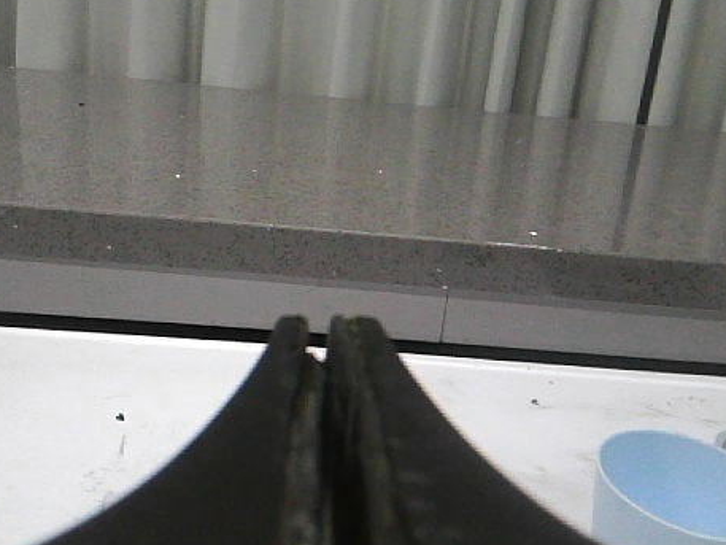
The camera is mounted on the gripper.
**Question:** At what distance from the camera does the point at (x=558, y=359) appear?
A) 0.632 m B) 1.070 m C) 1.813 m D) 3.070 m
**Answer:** A

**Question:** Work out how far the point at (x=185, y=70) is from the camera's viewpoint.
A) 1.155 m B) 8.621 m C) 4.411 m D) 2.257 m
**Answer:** A

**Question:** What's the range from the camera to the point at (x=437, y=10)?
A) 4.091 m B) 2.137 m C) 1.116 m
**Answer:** C

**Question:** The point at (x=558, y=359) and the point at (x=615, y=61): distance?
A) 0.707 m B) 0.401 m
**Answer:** A

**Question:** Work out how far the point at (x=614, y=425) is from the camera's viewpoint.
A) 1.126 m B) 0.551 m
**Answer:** B

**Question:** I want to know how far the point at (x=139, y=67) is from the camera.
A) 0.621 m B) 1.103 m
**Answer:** B

